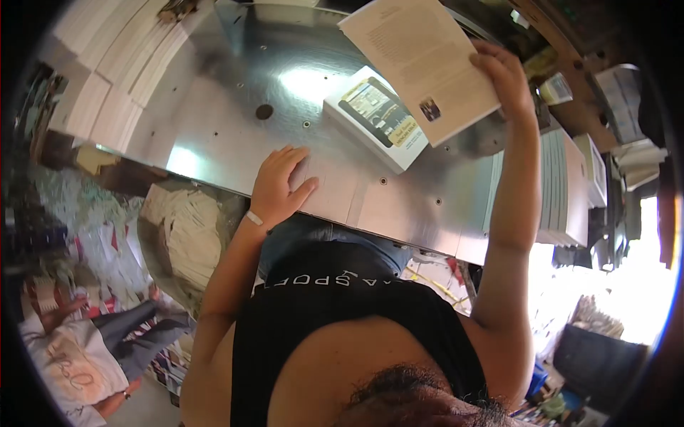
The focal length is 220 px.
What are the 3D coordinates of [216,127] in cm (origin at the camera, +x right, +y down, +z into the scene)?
(-36.9, -26.6, 57.0)

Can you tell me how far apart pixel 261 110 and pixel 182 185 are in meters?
0.47

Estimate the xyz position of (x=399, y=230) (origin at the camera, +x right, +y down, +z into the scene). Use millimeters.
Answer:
(139, 37, 473)

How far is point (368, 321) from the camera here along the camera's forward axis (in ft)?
0.66

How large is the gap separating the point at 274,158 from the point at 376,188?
21.2 cm

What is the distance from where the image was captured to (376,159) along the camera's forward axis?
0.45 meters

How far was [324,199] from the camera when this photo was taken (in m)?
0.44

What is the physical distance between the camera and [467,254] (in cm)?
47.6

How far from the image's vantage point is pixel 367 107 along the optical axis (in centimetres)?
40.5

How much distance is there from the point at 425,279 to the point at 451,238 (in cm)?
70.9

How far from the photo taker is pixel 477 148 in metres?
0.59

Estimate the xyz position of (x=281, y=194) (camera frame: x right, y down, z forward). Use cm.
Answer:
(-9.4, -3.4, 37.6)

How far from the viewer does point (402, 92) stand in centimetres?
25.0

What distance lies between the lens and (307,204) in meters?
0.44

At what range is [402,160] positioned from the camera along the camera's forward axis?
1.353 ft
